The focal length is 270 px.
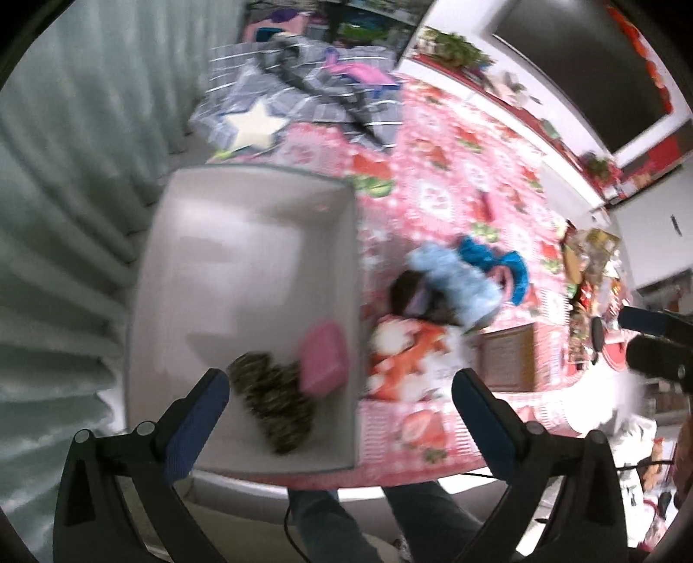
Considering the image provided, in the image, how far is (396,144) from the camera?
44.0 centimetres

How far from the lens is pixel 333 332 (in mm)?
253

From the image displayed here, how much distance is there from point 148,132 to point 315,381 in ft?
3.05

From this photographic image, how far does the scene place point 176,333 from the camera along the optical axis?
26.4 cm

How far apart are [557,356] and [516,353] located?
0.06 meters

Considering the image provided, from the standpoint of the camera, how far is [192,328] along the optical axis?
27.1cm

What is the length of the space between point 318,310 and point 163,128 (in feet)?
3.14

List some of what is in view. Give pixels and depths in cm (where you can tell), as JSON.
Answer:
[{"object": "leopard-print bow", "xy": [273, 400], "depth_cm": 24.1}, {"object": "white star", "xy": [255, 123], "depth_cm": 33.8}, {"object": "pale curtain", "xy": [65, 216]}, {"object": "orange-white toy", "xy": [403, 355], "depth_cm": 26.8}, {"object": "white box", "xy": [242, 242], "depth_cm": 31.2}, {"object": "red-and-pink tablecloth", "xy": [467, 182], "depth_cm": 47.2}]

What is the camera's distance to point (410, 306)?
1.023 feet

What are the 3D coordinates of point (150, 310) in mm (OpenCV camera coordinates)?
(-186, 15, 212)

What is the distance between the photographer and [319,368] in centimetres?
23.7

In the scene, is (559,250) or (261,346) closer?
(261,346)

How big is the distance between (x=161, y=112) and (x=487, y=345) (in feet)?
3.65

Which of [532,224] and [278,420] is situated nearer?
[278,420]

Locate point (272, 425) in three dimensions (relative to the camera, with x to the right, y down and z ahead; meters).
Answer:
(-0.068, 0.130, 0.236)

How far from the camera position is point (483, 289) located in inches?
10.80

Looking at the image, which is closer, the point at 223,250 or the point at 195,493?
the point at 223,250

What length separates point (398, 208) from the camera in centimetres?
39.7
